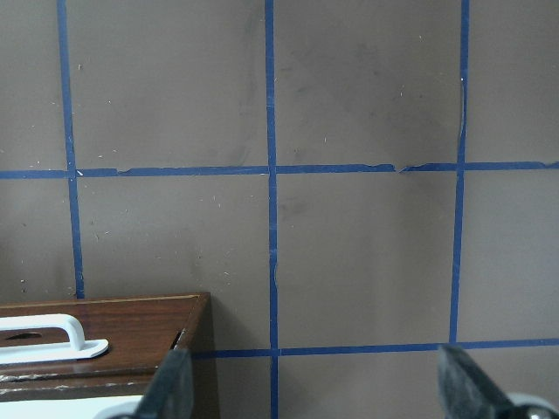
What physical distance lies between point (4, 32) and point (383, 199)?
490mm

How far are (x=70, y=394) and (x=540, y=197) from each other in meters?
0.556

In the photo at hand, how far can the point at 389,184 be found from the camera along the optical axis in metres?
0.506

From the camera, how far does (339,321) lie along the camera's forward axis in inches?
20.71

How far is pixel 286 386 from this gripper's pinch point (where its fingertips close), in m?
0.412

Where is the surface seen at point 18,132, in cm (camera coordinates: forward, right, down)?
(48.1, -31.1, -9.4)

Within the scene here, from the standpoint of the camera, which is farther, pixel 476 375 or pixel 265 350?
pixel 265 350

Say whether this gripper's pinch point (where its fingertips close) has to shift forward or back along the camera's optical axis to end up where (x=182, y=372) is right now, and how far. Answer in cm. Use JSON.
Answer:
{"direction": "back", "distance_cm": 2.8}

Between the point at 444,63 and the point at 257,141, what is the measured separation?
0.245 m

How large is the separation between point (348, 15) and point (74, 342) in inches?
17.79

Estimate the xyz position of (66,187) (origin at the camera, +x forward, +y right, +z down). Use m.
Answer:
(0.491, -0.259, -0.029)

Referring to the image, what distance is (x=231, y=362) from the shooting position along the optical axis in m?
0.527

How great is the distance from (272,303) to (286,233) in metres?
0.092

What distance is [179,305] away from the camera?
0.470m

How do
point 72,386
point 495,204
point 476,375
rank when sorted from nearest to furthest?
point 476,375, point 72,386, point 495,204

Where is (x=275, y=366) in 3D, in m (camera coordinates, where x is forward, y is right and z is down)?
(0.530, -0.007, 0.203)

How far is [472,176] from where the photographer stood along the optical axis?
509 millimetres

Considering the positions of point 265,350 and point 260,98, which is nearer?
point 260,98

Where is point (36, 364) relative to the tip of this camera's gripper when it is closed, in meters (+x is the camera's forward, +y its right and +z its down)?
(0.186, -0.222, 0.074)

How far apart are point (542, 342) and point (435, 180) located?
0.269 meters

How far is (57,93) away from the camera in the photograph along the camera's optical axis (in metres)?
0.477

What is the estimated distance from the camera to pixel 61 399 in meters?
0.304

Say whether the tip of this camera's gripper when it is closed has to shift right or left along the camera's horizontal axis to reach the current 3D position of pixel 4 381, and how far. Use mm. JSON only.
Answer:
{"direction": "left", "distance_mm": 233}

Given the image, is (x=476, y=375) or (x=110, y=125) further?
(x=110, y=125)

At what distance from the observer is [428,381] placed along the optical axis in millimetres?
541

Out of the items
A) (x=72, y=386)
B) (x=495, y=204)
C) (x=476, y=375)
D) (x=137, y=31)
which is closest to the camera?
(x=476, y=375)

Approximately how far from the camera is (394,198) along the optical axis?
0.509m
